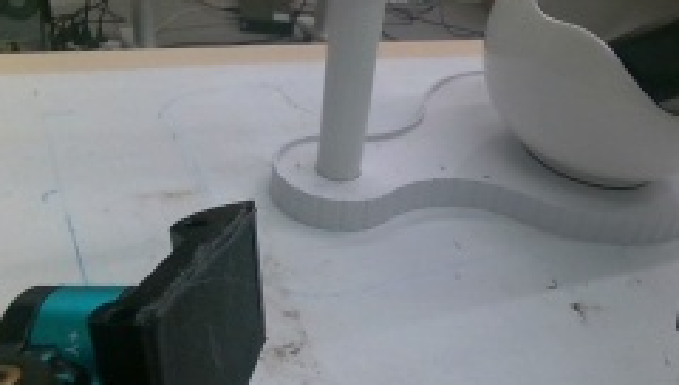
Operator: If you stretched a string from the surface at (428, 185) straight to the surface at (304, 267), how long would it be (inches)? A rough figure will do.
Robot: About 3 in apart.
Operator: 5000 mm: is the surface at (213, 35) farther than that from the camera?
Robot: No.
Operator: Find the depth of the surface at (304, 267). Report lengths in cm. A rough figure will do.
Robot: Looks like 25 cm.
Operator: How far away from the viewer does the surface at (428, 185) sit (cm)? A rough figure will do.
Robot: It's about 29 cm away.
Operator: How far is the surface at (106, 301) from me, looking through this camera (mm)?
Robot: Maybe 80 mm.
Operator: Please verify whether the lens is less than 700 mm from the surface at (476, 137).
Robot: Yes.
